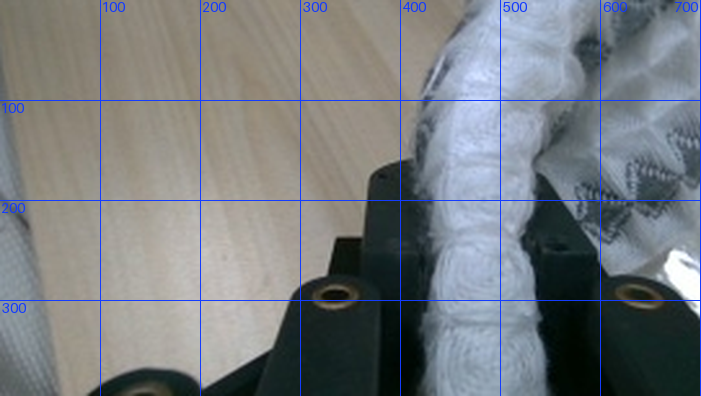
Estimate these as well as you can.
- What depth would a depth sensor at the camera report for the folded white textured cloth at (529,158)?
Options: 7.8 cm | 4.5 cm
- 7.8 cm
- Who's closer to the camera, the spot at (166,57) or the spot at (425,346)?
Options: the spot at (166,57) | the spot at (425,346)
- the spot at (425,346)
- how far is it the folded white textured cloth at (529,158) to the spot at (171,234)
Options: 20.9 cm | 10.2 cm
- 10.2 cm
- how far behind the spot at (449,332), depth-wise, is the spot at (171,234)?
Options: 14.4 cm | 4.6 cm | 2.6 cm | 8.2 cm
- 8.2 cm
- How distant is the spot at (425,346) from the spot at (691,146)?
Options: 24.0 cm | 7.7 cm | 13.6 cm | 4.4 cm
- 7.7 cm
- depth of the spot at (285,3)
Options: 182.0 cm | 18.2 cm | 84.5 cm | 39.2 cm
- 18.2 cm
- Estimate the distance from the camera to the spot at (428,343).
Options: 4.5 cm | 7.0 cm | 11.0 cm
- 7.0 cm
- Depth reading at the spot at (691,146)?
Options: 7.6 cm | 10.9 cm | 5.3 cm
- 10.9 cm
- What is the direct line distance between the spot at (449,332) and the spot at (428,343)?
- 0.4 cm
